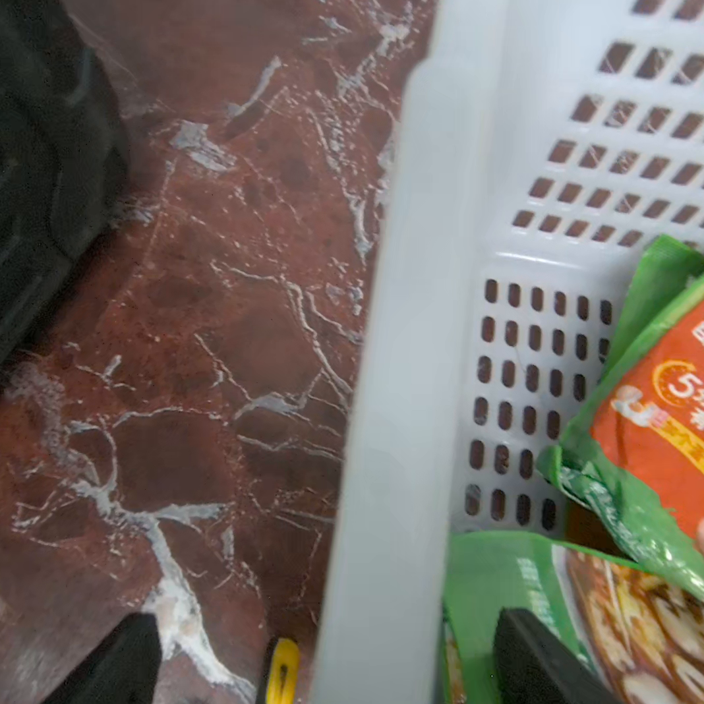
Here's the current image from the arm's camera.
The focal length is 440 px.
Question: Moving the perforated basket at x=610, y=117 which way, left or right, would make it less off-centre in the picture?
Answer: left

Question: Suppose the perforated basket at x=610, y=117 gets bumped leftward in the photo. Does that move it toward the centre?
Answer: yes

